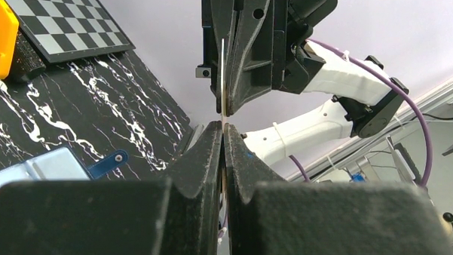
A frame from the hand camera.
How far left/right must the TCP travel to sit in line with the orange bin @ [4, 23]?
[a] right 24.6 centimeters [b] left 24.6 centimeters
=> b
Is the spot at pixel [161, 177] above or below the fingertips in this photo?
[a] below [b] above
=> a
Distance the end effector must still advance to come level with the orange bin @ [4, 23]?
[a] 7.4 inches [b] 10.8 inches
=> a
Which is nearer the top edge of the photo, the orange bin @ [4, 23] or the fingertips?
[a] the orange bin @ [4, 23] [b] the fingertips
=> a
